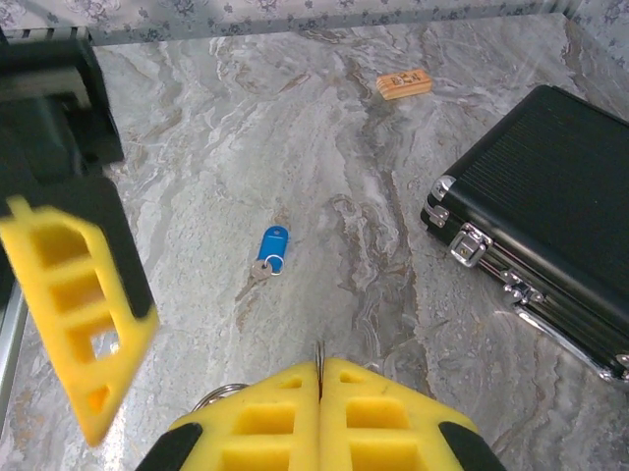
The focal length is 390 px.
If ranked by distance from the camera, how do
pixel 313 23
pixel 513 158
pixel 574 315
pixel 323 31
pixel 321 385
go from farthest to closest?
1. pixel 313 23
2. pixel 323 31
3. pixel 513 158
4. pixel 574 315
5. pixel 321 385

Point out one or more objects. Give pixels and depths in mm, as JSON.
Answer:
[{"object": "blue key", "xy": [272, 248], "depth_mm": 339}]

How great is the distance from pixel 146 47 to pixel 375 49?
0.30 meters

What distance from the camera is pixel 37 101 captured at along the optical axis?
9.4 centimetres

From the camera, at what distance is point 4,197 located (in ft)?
0.28

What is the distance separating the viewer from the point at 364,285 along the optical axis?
0.33m

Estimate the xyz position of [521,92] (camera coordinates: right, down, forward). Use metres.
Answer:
(0.260, -0.182, 0.481)

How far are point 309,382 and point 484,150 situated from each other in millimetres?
308

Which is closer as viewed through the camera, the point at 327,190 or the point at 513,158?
the point at 513,158

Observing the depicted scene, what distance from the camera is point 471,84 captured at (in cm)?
48.5

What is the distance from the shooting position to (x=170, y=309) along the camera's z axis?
0.31m

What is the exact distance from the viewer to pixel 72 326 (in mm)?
93

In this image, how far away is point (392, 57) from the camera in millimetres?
510

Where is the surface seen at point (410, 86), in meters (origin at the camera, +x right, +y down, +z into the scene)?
(0.114, -0.181, 0.463)

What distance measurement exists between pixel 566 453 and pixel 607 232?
0.534 feet

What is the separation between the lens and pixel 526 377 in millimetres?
292

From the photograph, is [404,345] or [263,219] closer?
[404,345]

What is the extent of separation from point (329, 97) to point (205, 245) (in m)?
0.24
